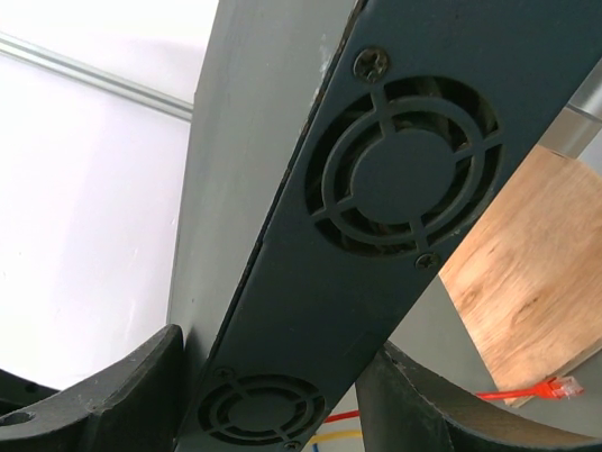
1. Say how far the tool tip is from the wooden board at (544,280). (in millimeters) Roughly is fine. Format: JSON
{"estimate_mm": 308}
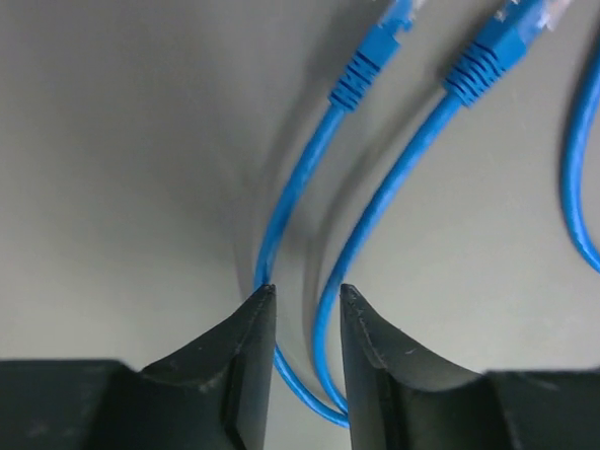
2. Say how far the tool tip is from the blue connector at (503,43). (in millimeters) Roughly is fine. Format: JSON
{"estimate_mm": 101}
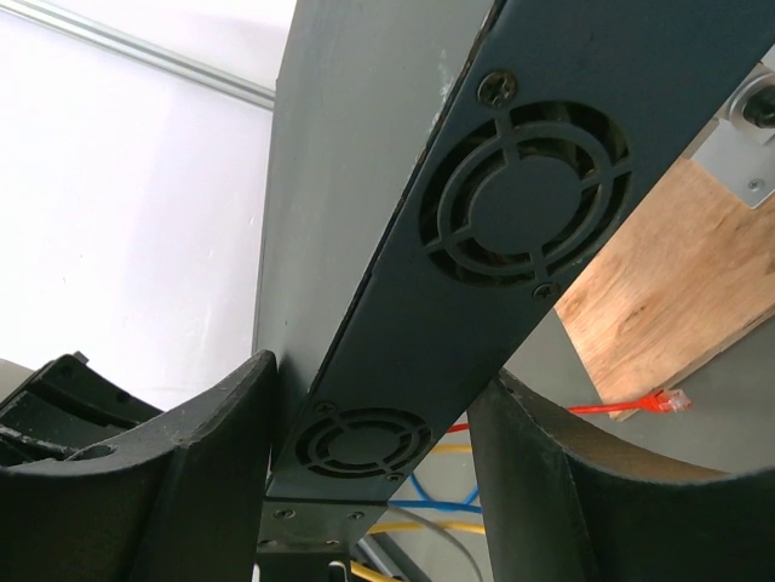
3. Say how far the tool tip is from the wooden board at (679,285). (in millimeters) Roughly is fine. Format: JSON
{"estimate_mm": 300}
